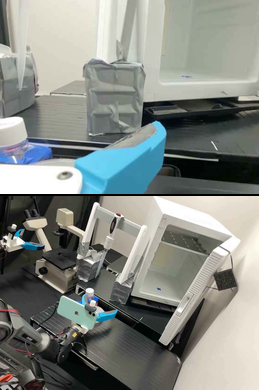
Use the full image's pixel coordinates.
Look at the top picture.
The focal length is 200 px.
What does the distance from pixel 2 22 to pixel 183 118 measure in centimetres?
115.4

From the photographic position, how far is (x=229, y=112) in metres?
0.409

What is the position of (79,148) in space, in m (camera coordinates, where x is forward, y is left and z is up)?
(0.304, 0.075, -0.077)

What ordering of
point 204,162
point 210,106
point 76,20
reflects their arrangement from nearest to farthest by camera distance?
point 204,162
point 210,106
point 76,20

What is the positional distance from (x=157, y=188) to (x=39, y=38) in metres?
1.197

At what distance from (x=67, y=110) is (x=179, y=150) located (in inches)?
10.93

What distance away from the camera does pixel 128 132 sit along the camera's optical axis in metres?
0.334

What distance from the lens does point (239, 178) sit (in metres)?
0.287

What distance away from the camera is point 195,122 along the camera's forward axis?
0.386m

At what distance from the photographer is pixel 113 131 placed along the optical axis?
32.9 cm

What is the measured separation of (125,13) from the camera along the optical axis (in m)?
0.409

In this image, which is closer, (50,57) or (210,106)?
(210,106)

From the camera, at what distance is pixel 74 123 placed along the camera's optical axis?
1.243ft

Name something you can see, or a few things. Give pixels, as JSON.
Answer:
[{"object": "dish", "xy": [54, 163]}]

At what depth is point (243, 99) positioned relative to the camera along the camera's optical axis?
488mm

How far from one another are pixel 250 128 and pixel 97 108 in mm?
279

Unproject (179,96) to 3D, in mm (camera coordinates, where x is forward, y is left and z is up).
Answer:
(401, -99, 1)

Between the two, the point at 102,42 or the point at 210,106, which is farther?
the point at 210,106
